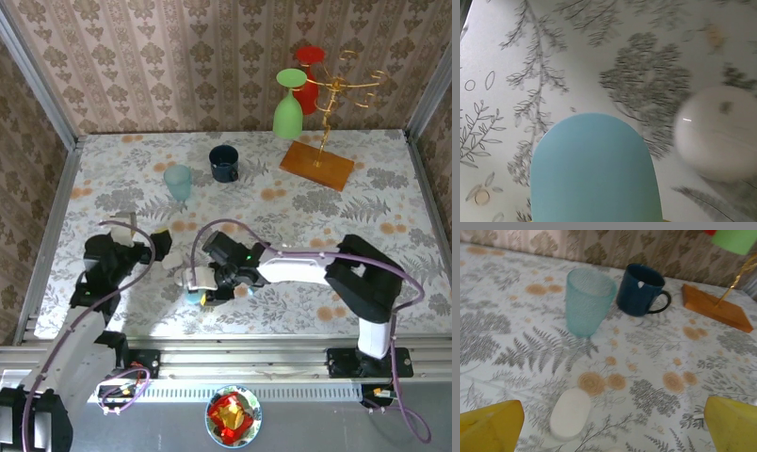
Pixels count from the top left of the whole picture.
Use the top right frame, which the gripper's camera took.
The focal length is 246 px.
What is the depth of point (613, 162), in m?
0.08
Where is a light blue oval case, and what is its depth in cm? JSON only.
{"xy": [594, 197], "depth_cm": 7.3}
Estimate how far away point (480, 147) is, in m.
0.13
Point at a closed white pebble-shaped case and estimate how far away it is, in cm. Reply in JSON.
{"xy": [726, 132], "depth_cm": 11.5}
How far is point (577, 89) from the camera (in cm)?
13.9
